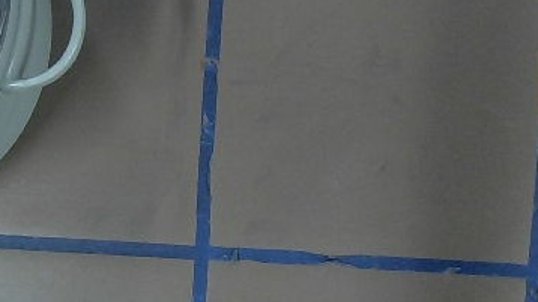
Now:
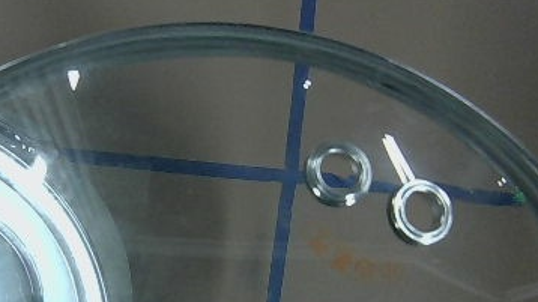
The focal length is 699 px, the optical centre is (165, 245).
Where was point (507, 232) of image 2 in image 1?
out of view
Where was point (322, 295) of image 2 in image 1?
[264, 30]
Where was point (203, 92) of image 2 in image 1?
out of view
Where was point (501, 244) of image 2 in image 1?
out of view
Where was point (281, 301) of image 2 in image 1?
[222, 38]
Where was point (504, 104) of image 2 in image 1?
out of view
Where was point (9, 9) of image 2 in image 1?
out of view
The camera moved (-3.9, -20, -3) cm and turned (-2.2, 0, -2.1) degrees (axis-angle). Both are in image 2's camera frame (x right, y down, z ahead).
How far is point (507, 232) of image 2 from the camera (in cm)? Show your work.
Same point in image 1: out of view, so can't triangulate
Depth ≈ 50.0 cm
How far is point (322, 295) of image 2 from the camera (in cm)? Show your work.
Same point in image 1: (264, 30)
Lens distortion: small
With the camera's turn undone = (264, 30) rotated by (2.2, 0, 2.1) degrees = (274, 4)
Disparity in y = 4 − 295 = -291 px
Pixels from centre = 4 − 245 = -241 px
Depth = (focal length × move down − pixels from centre × move ahead) ÷ disparity = (699 × (-20) − (-241) × (-3)) ÷ (-291) = (-13980 − 723) ÷ (-291) = -14703 ÷ (-291) = 50.5 cm
